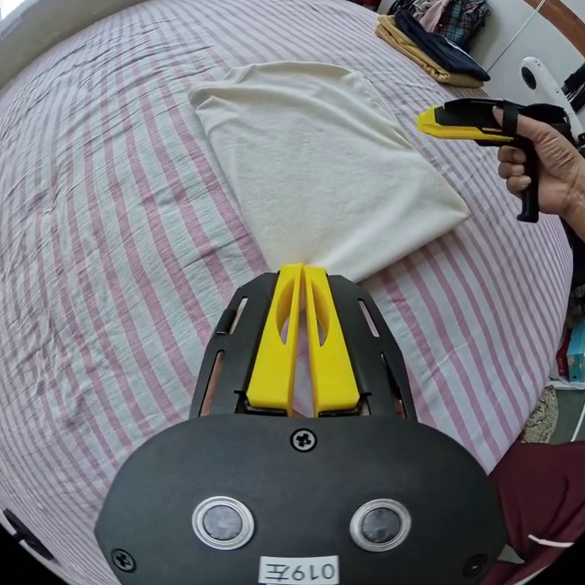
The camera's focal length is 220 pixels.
How far from the surface at x=111, y=382 is the surface at x=427, y=94? Use a full sentence.

A straight line from the surface at x=427, y=94 to the surface at x=111, y=382 would be 649 mm long.

please estimate depth for the surface at x=228, y=126
Use a full sentence.

Along the camera's viewing axis, the surface at x=228, y=126 is 188 mm out.

How far from the surface at x=228, y=126 is the surface at x=205, y=75? Use a full sentence.

The distance of the surface at x=205, y=75 from the surface at x=228, y=126 is about 147 mm.

Of the surface at x=121, y=190 and the surface at x=205, y=75, which lies nearer to the camera? Use a full sentence.

Between the surface at x=121, y=190 and the surface at x=205, y=75, the one more in the foreground is the surface at x=121, y=190.

Estimate depth: the surface at x=427, y=94. Use a full sentence.

From the lens, the surface at x=427, y=94 is about 277 mm away.

Camera-to-surface at x=111, y=382 range? Use a full sentence.

From where the picture was taken, the surface at x=111, y=382 is about 155 mm away.

